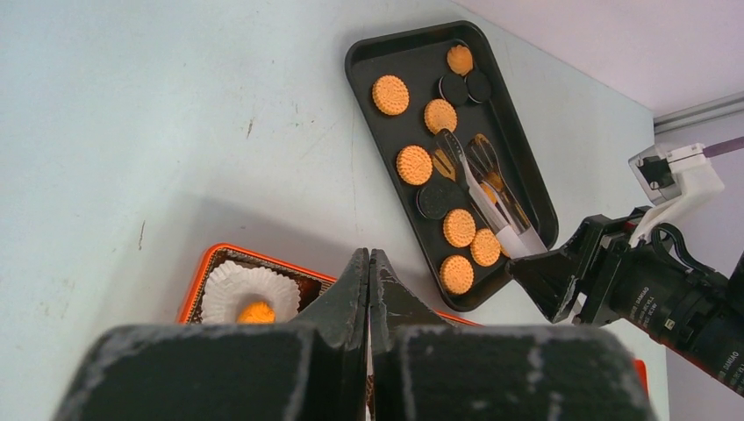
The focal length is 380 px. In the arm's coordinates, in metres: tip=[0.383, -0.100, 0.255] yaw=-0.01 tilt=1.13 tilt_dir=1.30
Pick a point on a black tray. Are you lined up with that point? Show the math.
Black tray: at (406, 54)
Where the gripper would land, going straight down: (254, 271)
Offset right in the picture ≈ 0.177 m
Offset up in the picture ≈ 0.278 m
Picture right, in the arm's axes = (cos(yaw), sin(yaw)) = (cos(-0.01), sin(-0.01)) = (1.000, -0.010)
Picture up, in the arm's axes = (-sin(yaw), cos(yaw)) = (0.010, 1.000)
Move = offset right × picture right + offset up × picture up = 0.177 × (1.000, -0.010) + 0.278 × (0.010, 1.000) = (0.180, 0.276) m
Goal = tip + move = (0.383, -0.100) + (0.180, 0.276) = (0.563, 0.176) m
Distance to move = √(0.180² + 0.276²) = 0.330 m
Lined up (within 0.02 m)? 0.330 ≥ 0.02, so no
